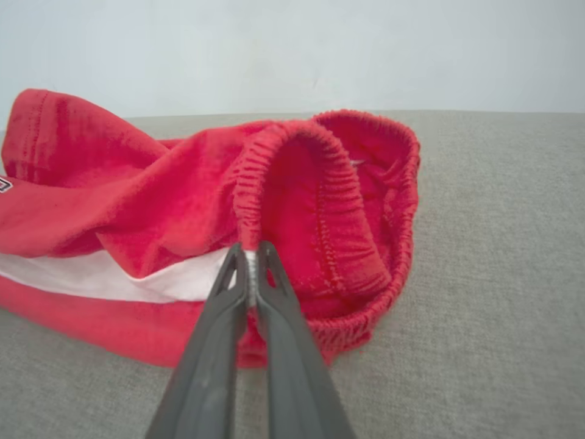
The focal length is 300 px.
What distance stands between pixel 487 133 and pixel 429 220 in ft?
0.471

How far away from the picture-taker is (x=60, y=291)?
0.152 meters

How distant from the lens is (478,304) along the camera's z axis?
0.457 ft

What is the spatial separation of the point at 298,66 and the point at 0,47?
657mm

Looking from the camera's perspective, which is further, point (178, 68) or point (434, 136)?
point (178, 68)

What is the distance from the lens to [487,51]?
45.1cm

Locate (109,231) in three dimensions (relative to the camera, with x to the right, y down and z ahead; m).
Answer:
(-0.091, 0.006, 0.142)

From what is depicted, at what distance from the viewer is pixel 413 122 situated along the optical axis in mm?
305

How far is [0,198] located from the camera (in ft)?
0.561

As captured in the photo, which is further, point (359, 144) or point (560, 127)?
point (560, 127)

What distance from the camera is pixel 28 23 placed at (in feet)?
1.803

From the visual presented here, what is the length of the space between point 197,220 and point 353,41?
458 mm

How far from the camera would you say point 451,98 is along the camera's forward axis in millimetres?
496

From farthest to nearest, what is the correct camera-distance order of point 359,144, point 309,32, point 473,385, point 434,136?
1. point 309,32
2. point 434,136
3. point 359,144
4. point 473,385

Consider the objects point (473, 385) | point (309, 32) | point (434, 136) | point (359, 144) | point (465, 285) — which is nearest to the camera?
point (473, 385)

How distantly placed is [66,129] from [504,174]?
0.961 ft

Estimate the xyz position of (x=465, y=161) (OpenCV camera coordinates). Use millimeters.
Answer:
(126, -42, 232)

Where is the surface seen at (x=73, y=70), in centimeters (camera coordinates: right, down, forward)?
(-45.4, -31.2, 59.3)

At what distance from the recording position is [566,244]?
16.3cm

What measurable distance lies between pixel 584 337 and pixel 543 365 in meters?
0.024

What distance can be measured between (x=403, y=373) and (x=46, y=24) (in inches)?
31.77

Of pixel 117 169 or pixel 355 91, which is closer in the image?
pixel 117 169

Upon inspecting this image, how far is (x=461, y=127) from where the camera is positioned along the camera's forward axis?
0.286m
